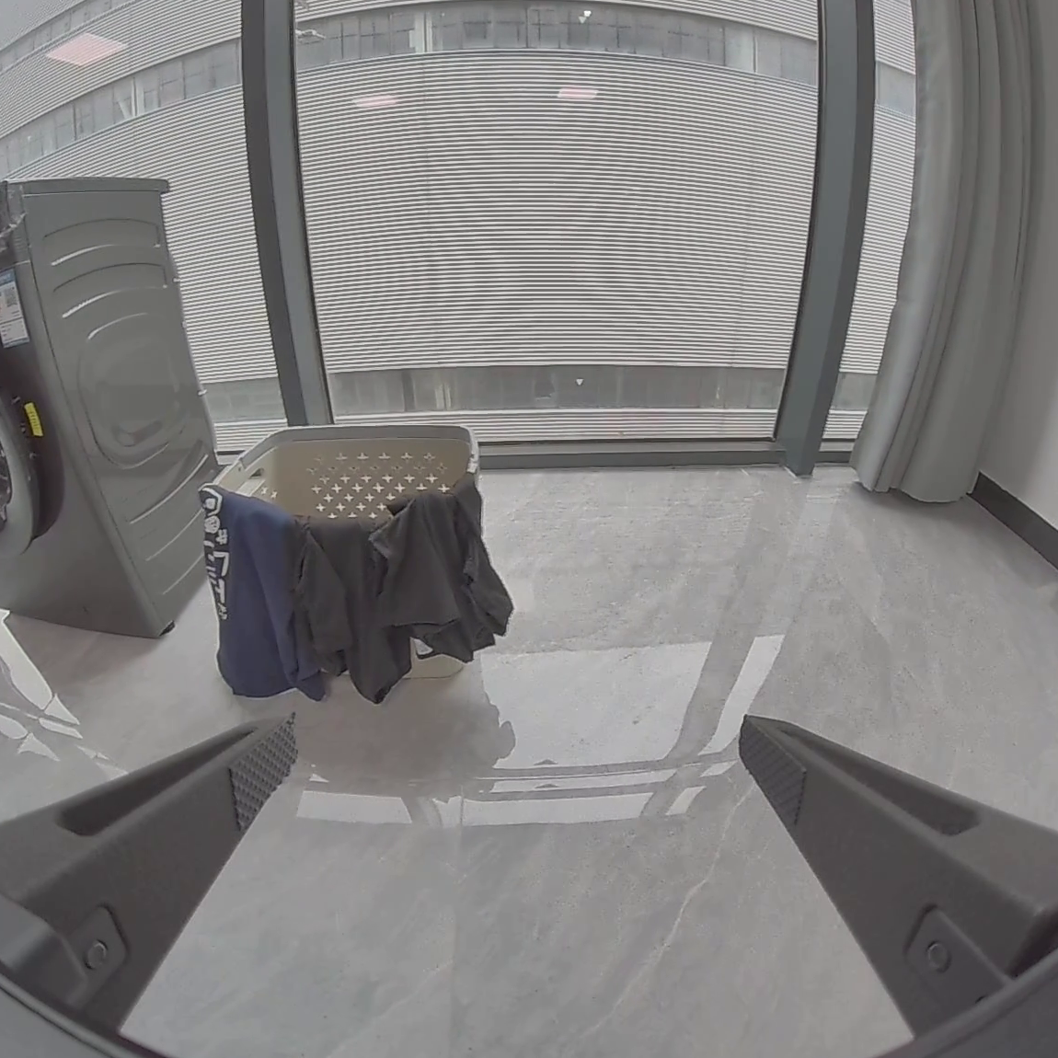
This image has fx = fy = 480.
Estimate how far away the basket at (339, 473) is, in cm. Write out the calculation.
True size ≈ 41.2 cm
Edge pixels: (217, 478), (476, 469)
Size in pixels = √((476 − 217)² + (478 − 469)²) = 259 px
Depth = focal length × true size ÷ size in pixels = 480 × 41.2 ÷ 259 = 76.4 cm
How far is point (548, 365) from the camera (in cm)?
136.0
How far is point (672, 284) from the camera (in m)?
1.246
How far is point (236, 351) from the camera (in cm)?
129.0
